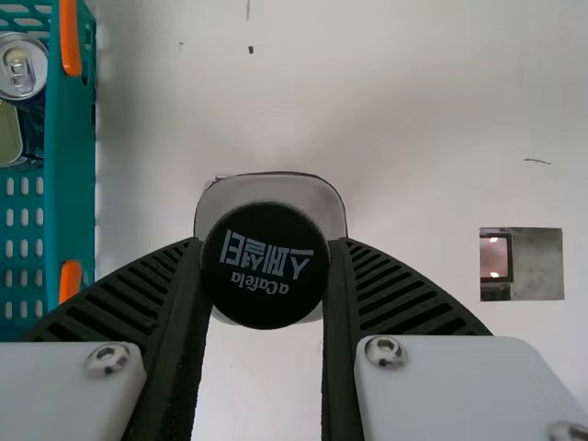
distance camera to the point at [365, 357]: 66 mm
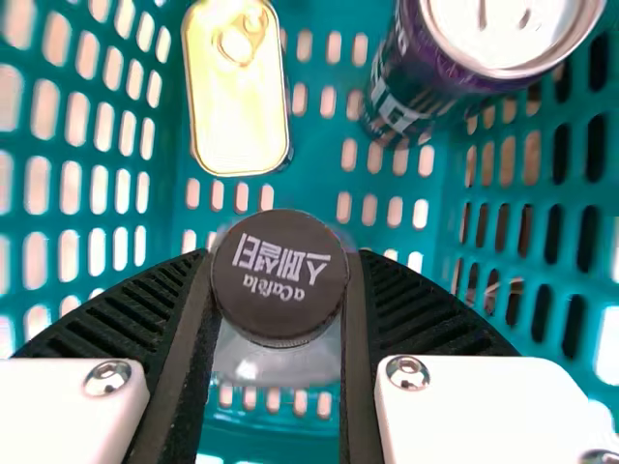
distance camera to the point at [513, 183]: 186 mm
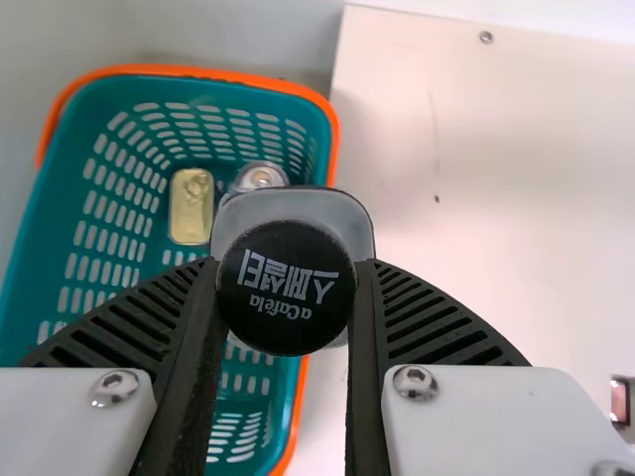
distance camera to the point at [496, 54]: 449 mm
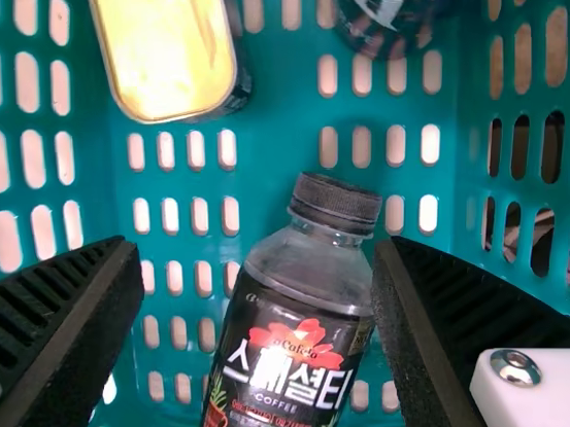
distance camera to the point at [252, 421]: 172 mm
